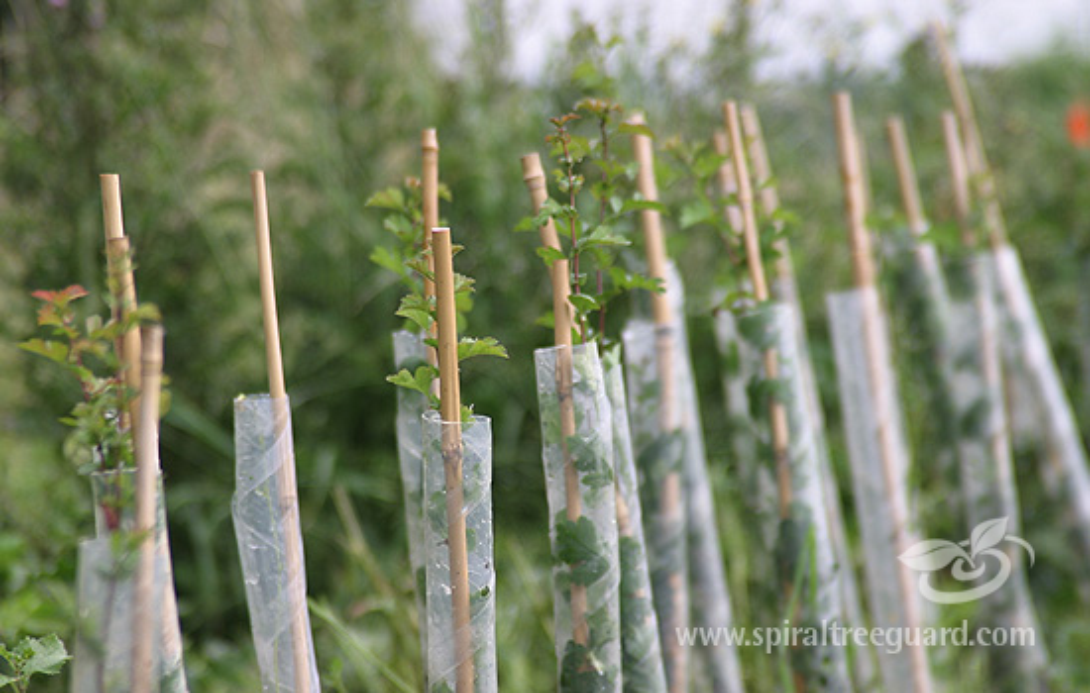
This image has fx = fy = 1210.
How far into the scene is the bamboo cane at (561, 375), counting from the camera? Roughly is fine. Say it as you would aloud. Eight hundred sixty-two millimetres.
Kindly provide the distance between the plastic tube at (415, 466) and the small leaf cluster at (605, 218). Roughly is fine. Say it as you would aloud. Two hundred fifty millimetres.
Does the gap between the lens and the plastic tube at (415, 466) exceed 2000 millimetres? No.
Q: distance between the bamboo cane at (561, 375) and the green leaf at (581, 549)? Roughly is fine. Say it as you would aloud. One hundred twenty-seven millimetres.
Depth to the small leaf cluster at (605, 218), please. Roughly is fine. Say it as you would aloud. Nine hundred seventy-two millimetres.
How far from the spot at (928, 294) is the spot at (981, 218)? Roughly is fine. Say it as you would aloud. One hundred thirty-four millimetres.
